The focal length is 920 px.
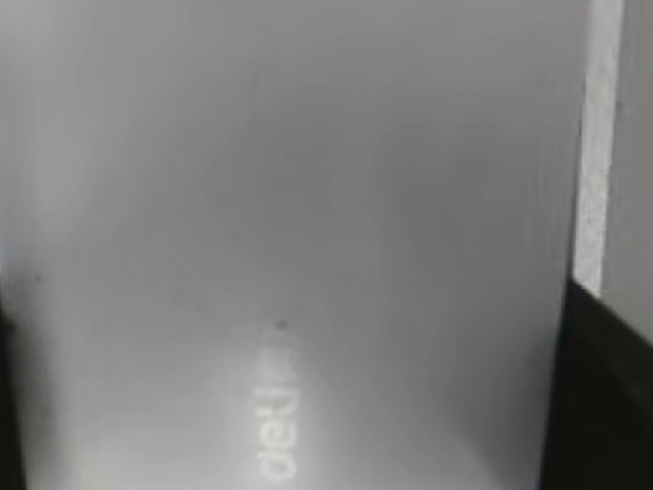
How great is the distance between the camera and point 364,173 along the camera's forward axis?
9.3 centimetres

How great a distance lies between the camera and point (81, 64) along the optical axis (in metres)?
0.088

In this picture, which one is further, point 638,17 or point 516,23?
point 638,17

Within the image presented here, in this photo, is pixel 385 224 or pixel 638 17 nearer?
pixel 385 224

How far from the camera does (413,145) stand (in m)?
0.092

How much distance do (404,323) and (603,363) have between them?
20 mm

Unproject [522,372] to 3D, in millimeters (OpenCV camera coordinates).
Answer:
(21, 14, 105)

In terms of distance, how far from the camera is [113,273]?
97mm

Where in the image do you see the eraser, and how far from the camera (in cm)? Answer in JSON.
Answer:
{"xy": [282, 91], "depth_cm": 8.9}

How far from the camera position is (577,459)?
9.9 cm

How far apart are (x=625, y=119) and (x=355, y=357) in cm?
7.5

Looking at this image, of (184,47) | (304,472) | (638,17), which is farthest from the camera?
(638,17)

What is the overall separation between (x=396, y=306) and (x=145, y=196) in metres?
0.029

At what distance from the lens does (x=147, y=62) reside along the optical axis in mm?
88

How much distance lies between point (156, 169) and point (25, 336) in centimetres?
2.5

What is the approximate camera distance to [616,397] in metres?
0.089

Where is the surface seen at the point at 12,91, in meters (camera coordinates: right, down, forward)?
(-0.031, -0.015, 0.090)

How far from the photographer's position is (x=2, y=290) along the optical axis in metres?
0.101
